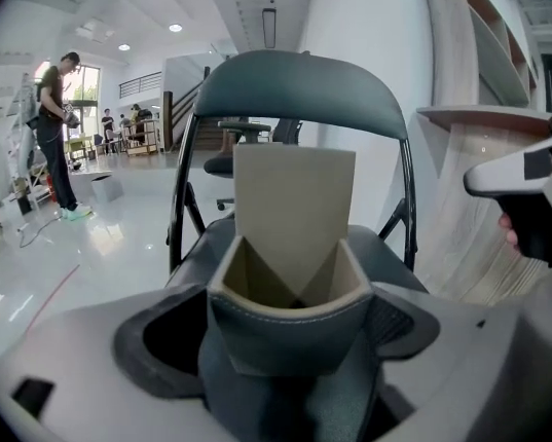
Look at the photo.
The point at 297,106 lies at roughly 24.8 centimeters from the camera.
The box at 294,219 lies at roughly 11.3 centimeters from the camera.
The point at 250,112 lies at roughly 25.3 centimeters from the camera.
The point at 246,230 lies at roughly 11.5 centimeters from the camera.
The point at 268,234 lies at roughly 11.5 centimeters from the camera.
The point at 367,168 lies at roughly 47.2 centimeters from the camera.
